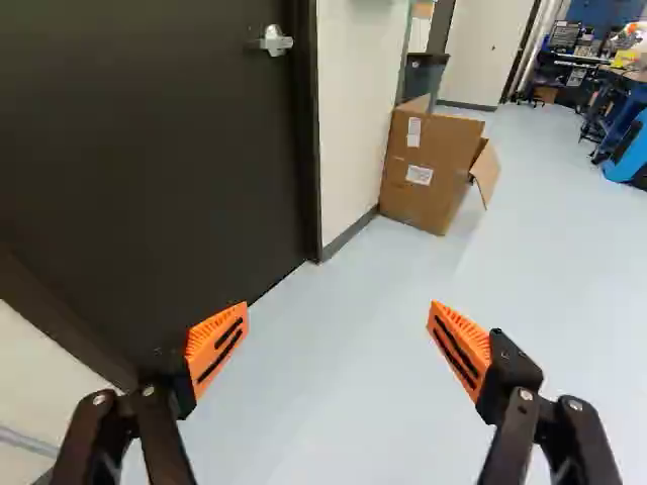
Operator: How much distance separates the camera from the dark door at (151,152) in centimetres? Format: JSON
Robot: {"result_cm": 65.8}
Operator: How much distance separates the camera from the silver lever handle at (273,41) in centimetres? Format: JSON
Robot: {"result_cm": 69.9}
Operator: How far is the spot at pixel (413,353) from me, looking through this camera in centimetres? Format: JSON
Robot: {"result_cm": 102.5}
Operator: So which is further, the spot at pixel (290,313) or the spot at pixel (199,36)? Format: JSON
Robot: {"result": "spot at pixel (290,313)"}
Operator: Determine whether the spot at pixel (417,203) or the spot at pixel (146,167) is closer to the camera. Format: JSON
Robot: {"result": "spot at pixel (146,167)"}
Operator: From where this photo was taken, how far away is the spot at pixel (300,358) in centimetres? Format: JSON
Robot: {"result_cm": 101.3}
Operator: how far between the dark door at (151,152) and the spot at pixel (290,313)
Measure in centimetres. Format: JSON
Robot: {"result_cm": 82.8}
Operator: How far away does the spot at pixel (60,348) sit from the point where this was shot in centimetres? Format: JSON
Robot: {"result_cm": 59.8}
